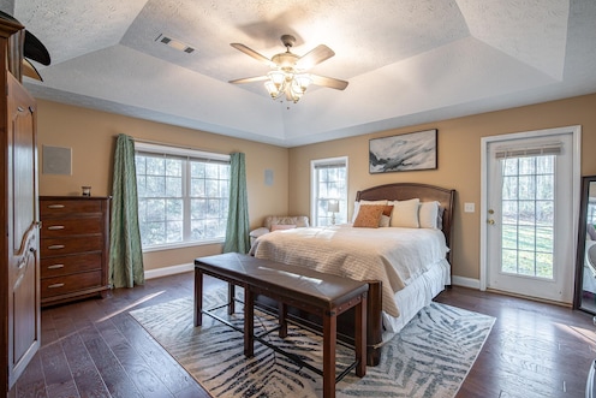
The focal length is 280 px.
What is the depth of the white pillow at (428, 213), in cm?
379.5
